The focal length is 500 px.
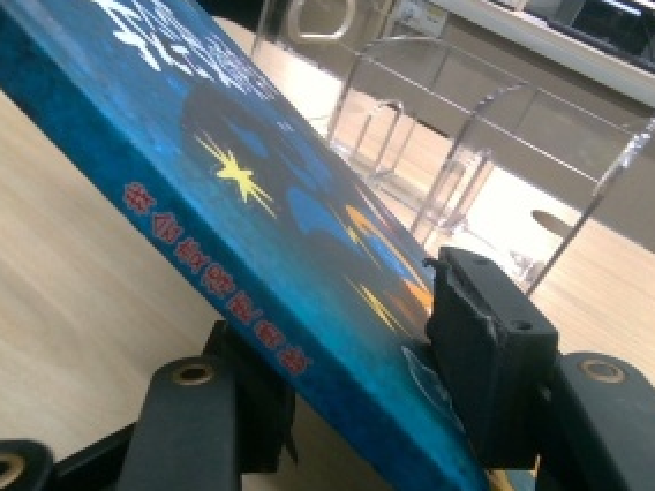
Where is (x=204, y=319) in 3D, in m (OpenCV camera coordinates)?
(-0.063, 0.038, 0.254)

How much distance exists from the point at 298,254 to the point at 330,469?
0.515 ft

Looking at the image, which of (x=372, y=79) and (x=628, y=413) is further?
(x=372, y=79)

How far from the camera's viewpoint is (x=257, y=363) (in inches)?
2.92

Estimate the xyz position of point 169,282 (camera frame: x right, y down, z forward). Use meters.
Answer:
(-0.084, 0.020, 0.266)

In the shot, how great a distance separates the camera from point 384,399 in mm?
69

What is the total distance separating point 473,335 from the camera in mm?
82

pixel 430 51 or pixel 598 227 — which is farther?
pixel 598 227

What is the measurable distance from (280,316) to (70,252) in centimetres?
23.2

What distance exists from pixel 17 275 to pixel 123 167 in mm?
212

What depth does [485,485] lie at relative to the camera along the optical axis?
0.248 ft

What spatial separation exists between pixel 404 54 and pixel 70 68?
0.355 metres

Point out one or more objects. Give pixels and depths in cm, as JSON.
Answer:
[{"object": "book", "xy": [227, 174], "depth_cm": 8.0}]

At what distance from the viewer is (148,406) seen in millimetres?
61

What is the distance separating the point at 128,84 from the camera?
0.073 m

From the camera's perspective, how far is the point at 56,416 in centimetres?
18.6

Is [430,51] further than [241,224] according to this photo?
Yes

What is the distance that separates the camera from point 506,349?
7.2cm
